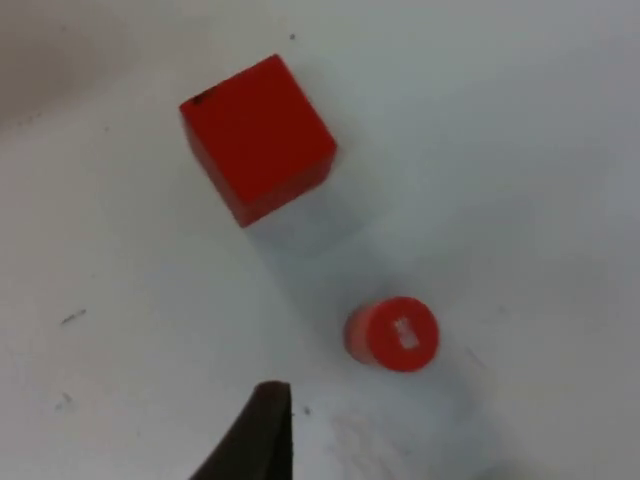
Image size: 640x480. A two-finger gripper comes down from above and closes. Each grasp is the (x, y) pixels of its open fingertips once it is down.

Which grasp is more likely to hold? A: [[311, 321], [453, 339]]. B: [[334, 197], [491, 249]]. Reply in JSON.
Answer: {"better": "A", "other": "misses"}

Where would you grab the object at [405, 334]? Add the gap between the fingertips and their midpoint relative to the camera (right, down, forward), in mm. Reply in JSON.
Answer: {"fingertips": [[371, 278], [395, 396]], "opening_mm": 50, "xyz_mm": [27, 34, 258]}

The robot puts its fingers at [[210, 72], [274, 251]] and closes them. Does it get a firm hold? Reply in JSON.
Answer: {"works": true}

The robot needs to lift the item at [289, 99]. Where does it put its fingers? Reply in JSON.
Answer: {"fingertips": [[189, 191], [322, 115]]}

